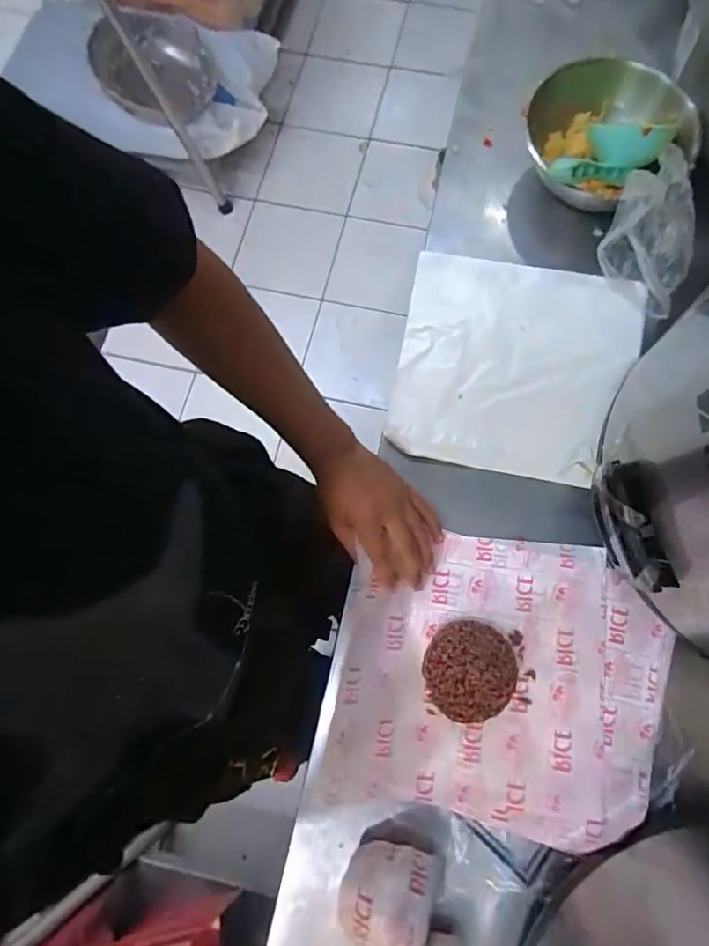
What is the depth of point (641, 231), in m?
0.546
